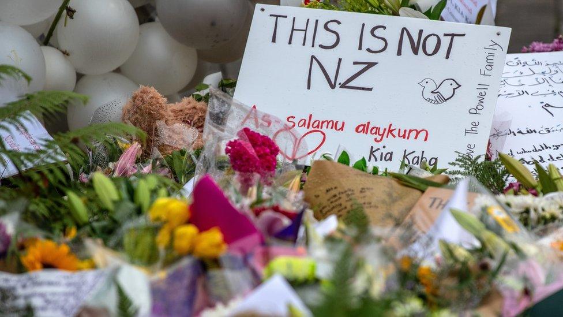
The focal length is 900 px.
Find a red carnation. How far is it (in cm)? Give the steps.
Location: (252, 153)
Endpoints: (229, 141), (275, 166)
Apparent span = sqrt((275 - 229)**2 + (166 - 141)**2) = 52 px
Actual span ~ 9.4 cm
Depth = focal length * actual span / apparent span = 900 * 9.4 / 52 = 162.7 cm
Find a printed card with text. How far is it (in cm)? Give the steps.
Location: (373, 83)
Endpoints: (241, 67), (495, 97)
Apparent span = sqrt((495 - 241)**2 + (97 - 67)**2) = 256 px
Actual span ~ 57.4 cm
Depth = focal length * actual span / apparent span = 900 * 57.4 / 256 = 201.8 cm
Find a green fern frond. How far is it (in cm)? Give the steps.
Location: (481, 171)
Endpoints: (450, 163), (506, 180)
Apparent span = sqrt((506 - 450)**2 + (180 - 163)**2) = 59 px
Actual span ~ 11.5 cm
Depth = focal length * actual span / apparent span = 900 * 11.5 / 59 = 175.4 cm
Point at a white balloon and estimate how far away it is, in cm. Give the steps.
Location: (160, 60)
Endpoints: (137, 45), (190, 79)
Apparent span = sqrt((190 - 137)**2 + (79 - 45)**2) = 63 px
Actual span ~ 17.5 cm
Depth = focal length * actual span / apparent span = 900 * 17.5 / 63 = 250.0 cm
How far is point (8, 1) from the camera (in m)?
2.147
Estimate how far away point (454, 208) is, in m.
1.380
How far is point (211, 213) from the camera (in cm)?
133.0
